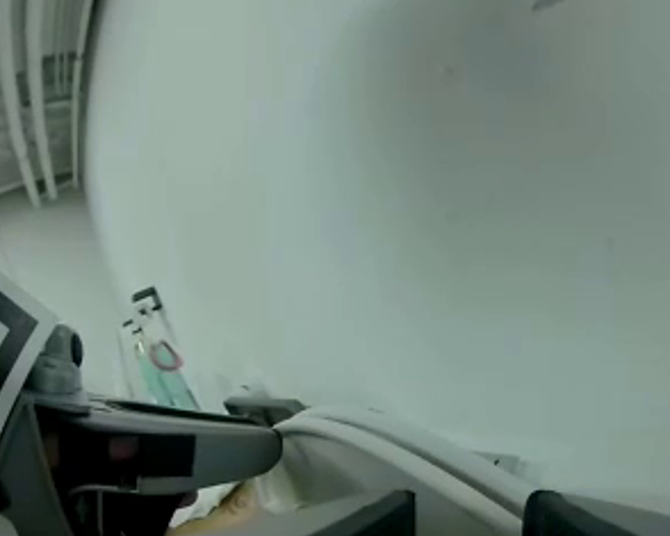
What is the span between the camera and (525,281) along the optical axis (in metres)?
0.281

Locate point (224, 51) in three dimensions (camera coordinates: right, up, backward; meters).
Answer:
(-0.221, 0.388, -0.627)

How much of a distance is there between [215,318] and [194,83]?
60.1 cm

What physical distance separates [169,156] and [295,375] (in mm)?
708

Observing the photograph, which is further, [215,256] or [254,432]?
[215,256]

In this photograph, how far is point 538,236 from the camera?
26.2 cm

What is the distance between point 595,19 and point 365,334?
0.447 meters

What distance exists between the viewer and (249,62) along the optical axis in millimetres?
565

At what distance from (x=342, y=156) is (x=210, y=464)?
366 millimetres

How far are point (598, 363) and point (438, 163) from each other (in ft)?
0.814

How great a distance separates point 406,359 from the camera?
0.442m

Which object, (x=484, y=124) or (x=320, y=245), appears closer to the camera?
(x=484, y=124)

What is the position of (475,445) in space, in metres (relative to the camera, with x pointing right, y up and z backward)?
(0.170, -0.233, -0.385)

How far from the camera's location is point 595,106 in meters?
0.201

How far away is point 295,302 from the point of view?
63.2cm

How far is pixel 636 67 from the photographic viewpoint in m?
0.170

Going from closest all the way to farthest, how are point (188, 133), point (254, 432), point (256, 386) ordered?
point (254, 432) < point (188, 133) < point (256, 386)

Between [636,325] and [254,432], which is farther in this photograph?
[636,325]

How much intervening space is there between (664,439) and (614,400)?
0.213ft

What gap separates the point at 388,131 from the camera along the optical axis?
37.0cm

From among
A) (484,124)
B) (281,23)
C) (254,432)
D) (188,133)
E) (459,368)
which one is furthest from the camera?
(188,133)

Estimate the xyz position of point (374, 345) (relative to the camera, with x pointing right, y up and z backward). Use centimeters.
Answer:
(5.3, -10.9, -48.8)

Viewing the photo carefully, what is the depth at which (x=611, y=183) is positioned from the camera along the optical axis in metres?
0.203
